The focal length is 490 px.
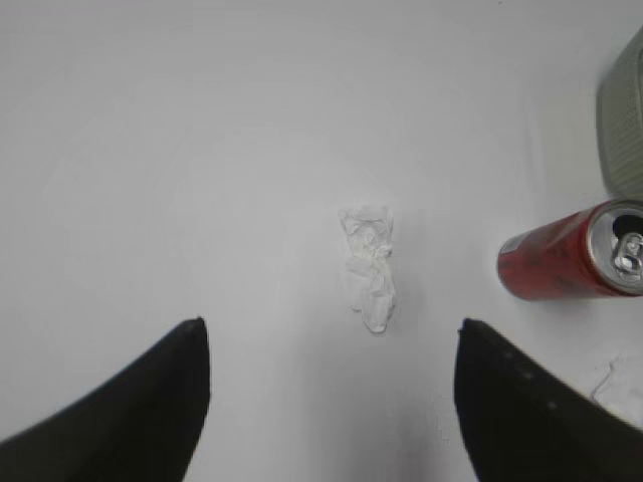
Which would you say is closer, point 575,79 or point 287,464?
point 287,464

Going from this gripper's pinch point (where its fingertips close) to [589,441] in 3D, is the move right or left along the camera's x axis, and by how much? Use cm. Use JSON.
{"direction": "right", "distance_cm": 3.6}

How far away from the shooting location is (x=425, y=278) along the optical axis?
41.2cm

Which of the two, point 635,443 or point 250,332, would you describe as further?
point 250,332

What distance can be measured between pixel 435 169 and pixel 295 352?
0.645 feet

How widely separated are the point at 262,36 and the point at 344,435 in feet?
1.159

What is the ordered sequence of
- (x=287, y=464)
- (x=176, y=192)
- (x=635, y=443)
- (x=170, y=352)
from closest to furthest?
(x=635, y=443) < (x=170, y=352) < (x=287, y=464) < (x=176, y=192)

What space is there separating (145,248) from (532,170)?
339 mm

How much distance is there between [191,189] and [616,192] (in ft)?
1.196

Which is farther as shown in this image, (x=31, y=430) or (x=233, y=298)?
(x=233, y=298)

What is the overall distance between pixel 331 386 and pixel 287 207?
152 millimetres

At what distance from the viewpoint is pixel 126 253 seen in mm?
419

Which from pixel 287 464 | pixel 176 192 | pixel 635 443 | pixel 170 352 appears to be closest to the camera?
pixel 635 443

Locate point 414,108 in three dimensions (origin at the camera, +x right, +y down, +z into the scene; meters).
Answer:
(0.083, -0.103, 0.443)

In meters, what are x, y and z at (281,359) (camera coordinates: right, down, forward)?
(-0.032, 0.110, 0.400)

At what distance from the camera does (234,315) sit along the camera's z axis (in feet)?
1.338

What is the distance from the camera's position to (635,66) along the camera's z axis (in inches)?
14.26

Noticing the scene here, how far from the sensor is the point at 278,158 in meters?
0.436

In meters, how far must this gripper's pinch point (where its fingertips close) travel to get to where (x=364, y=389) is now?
0.294

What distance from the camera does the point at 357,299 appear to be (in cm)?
39.8

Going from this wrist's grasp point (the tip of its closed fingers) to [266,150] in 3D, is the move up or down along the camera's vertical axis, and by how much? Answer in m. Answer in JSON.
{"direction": "up", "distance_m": 0.097}

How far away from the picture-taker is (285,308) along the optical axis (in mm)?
409

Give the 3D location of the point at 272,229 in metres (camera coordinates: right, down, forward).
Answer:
(-0.042, 0.004, 0.422)

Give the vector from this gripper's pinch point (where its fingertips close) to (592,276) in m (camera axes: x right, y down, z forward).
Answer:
(0.147, -0.003, 0.155)

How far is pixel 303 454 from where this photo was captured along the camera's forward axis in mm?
385

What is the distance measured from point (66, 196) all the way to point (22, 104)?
0.098m

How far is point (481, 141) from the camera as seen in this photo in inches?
17.19
